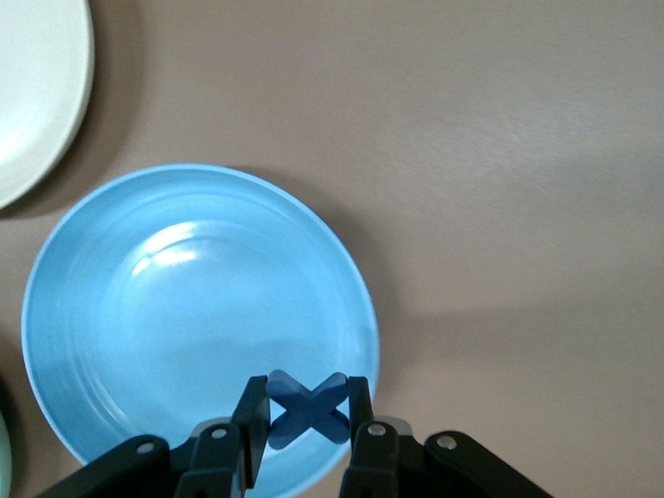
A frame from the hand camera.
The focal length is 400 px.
- For this image, is the blue plate at <156, 311> less than 60 centimetres away from the camera?
- yes
- Find the real distance, not the image one, between the point at <460, 295> and the point at <65, 474>. Write numbers in words.
- twenty-eight centimetres
- Calculate the distance from the point at <492, 338> to the point at <607, 273>. Write numbers in words.
- seven centimetres
